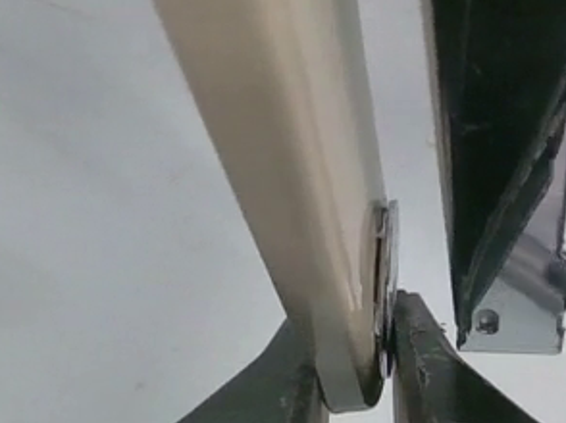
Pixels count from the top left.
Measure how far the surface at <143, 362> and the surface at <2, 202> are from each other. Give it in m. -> 0.06 m
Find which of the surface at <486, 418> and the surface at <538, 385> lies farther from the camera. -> the surface at <538, 385>
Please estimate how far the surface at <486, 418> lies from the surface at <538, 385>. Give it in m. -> 0.15 m
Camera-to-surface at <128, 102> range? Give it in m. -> 0.22 m
